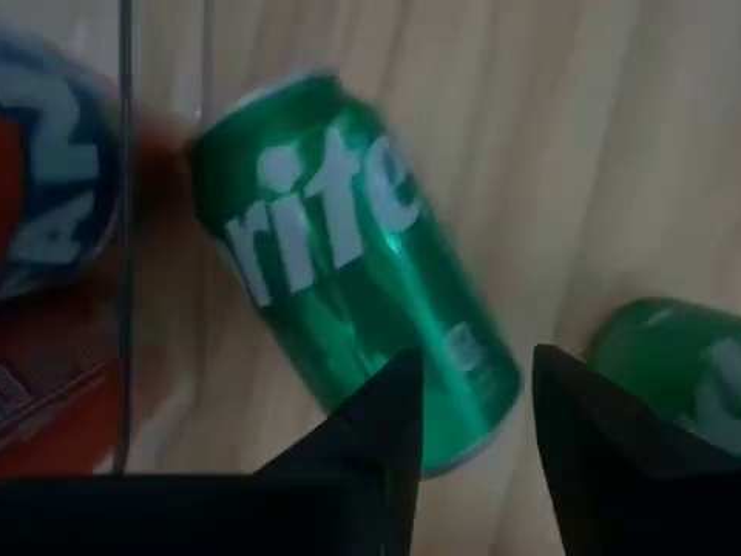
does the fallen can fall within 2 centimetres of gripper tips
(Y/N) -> N
